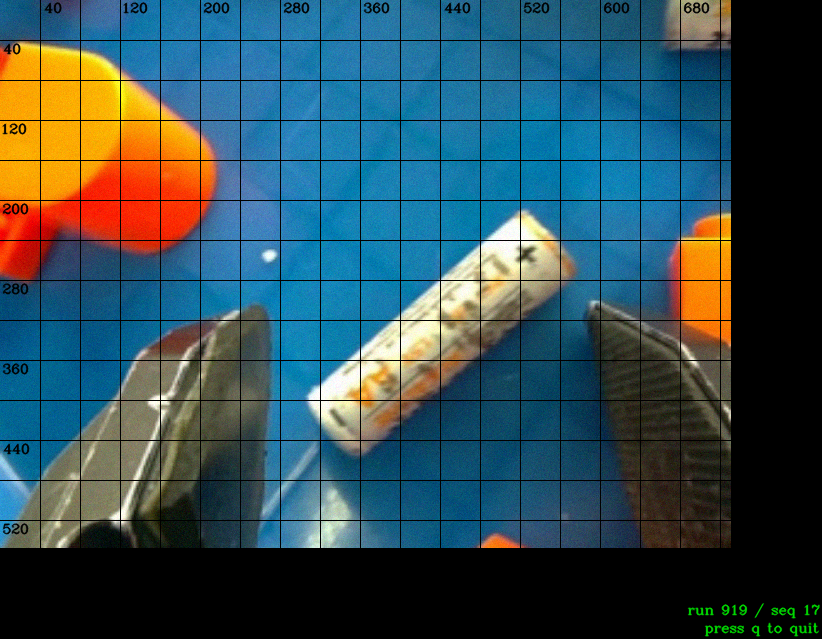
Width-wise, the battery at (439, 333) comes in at 0.013 m.
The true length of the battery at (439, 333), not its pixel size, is 0.047 m.
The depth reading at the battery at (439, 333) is 0.100 m.
